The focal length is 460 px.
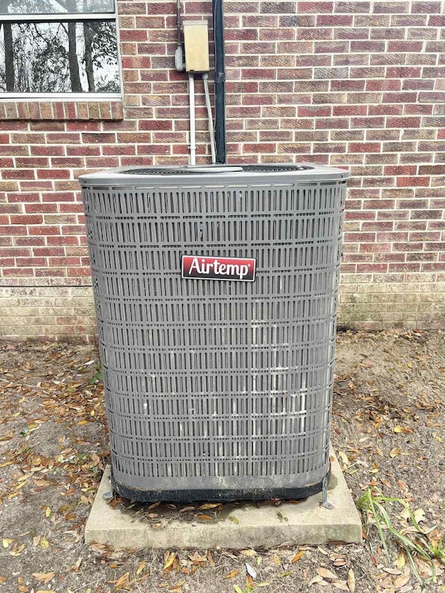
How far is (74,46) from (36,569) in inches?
148

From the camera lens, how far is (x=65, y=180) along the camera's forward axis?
3864 millimetres

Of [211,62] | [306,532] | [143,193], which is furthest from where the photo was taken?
[211,62]

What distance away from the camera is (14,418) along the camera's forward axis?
3.08 meters

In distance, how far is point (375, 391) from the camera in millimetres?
3358

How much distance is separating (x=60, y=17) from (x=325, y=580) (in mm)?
4269

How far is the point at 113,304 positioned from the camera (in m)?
1.82

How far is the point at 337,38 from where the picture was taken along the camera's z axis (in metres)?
3.68

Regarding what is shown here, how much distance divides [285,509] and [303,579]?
28 cm

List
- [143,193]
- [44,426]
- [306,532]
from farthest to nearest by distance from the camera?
[44,426], [306,532], [143,193]

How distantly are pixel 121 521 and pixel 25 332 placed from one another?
2595 millimetres

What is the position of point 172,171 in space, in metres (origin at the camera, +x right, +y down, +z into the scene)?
(-0.24, -0.59, 2.21)

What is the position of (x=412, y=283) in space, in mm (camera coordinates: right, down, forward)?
(1722, -119, 4190)

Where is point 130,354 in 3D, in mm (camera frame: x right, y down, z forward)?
(-371, 235, 1869)

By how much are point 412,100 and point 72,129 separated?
279 centimetres

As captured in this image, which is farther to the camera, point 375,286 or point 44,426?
point 375,286

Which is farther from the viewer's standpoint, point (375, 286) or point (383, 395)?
point (375, 286)

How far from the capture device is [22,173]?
385cm

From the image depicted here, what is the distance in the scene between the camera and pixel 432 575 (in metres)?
1.88

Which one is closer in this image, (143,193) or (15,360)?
(143,193)

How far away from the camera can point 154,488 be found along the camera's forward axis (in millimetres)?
2013

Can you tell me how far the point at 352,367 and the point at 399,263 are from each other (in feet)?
3.69

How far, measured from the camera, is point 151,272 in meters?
1.77
